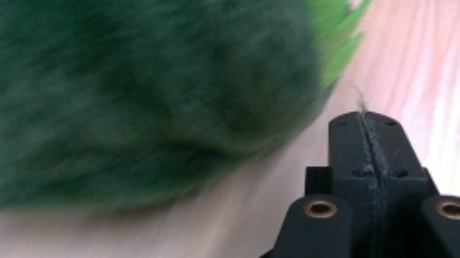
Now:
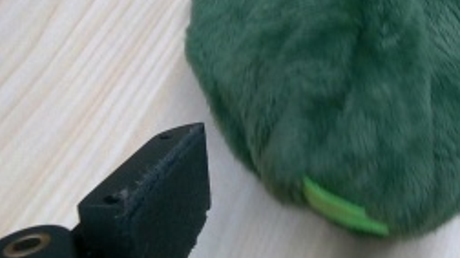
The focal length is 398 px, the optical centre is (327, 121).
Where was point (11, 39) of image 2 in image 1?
out of view
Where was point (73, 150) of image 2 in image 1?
out of view
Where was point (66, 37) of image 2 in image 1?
out of view
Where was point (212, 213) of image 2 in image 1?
out of view
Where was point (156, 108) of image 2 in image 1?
out of view
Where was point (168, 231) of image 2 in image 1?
on the gripper
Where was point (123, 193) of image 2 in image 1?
on the gripper
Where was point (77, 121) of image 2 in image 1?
out of view
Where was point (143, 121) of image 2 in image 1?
out of view
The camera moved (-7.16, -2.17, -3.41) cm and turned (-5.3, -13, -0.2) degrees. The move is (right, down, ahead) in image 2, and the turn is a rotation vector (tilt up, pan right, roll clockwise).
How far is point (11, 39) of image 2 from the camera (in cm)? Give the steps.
Same point in image 1: out of view, so can't triangulate
Depth ≈ 20.8 cm
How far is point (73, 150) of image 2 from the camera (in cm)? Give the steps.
Same point in image 1: out of view, so can't triangulate
Depth ≈ 18.2 cm
